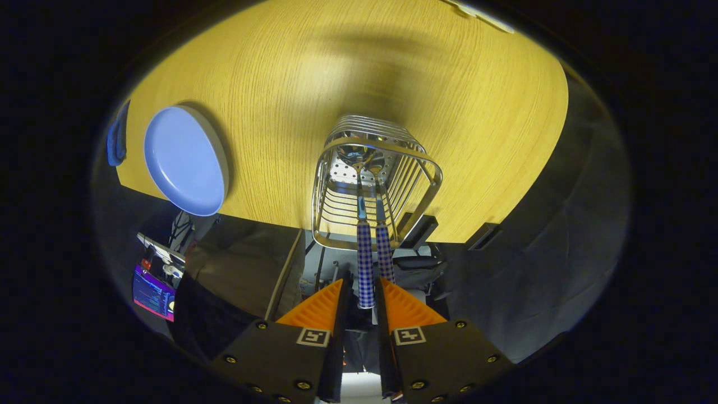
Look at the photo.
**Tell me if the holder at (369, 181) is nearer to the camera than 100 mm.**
No

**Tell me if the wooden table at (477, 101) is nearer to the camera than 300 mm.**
Yes

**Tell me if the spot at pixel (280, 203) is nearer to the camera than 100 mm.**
No

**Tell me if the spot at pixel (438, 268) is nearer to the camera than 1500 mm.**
Yes

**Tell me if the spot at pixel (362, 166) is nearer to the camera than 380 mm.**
Yes

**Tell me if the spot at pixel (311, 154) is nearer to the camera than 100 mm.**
No

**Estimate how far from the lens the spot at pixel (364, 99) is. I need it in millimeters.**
Roughly 158 mm

